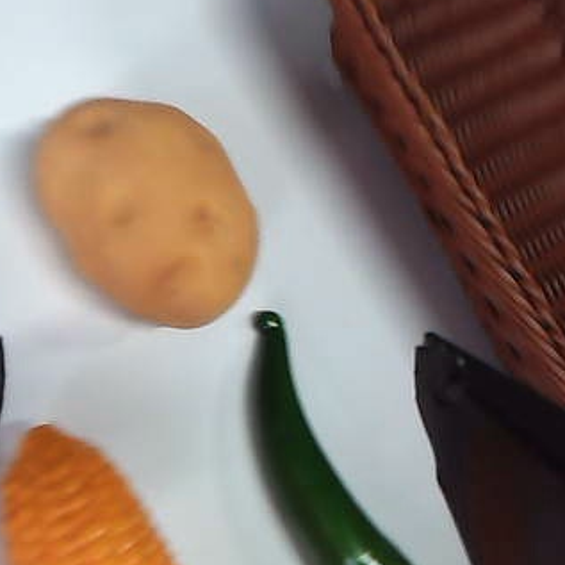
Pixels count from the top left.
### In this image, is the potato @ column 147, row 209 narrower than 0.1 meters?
yes

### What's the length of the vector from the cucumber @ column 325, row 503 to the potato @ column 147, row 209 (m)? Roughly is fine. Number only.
0.12

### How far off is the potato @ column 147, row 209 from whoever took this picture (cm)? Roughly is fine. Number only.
26

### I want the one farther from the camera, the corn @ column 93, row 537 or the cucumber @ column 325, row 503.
cucumber

